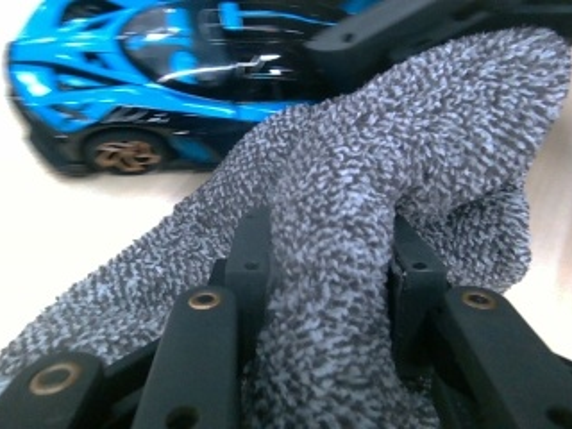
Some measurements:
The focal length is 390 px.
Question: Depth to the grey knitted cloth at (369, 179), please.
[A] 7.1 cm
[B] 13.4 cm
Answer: A

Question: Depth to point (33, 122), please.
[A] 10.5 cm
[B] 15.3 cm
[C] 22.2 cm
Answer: A

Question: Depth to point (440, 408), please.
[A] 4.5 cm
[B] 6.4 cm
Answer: B

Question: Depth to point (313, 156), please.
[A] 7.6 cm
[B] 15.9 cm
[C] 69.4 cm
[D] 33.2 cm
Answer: A

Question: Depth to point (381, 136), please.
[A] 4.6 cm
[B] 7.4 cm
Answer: B

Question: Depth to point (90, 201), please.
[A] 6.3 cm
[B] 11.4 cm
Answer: B

